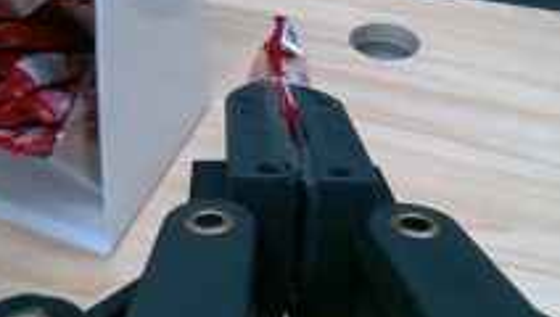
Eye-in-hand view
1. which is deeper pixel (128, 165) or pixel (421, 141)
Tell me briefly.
Pixel (421, 141) is further.
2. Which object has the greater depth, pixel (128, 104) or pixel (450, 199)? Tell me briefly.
Pixel (450, 199) is the more distant one.
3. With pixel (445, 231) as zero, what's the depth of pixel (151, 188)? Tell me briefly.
Pixel (151, 188) is 0.227 m farther back.
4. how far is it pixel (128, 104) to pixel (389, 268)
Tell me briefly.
Close to 0.206 m.
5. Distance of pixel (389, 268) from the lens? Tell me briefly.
The camera is 0.069 m from pixel (389, 268).
